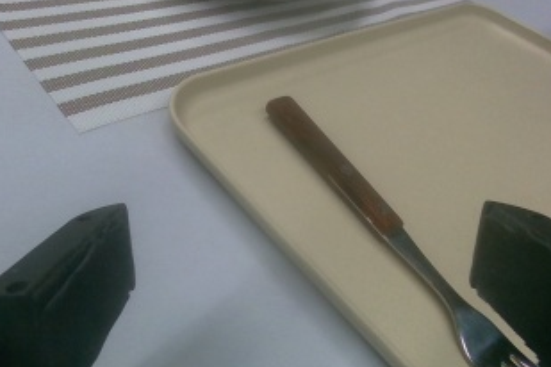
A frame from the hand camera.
Give three numbers, x, y, z, in cm: the position of the handle relative to the camera, with axes x right, y down, z forward. -> (1.5, -4.1, 21.1)
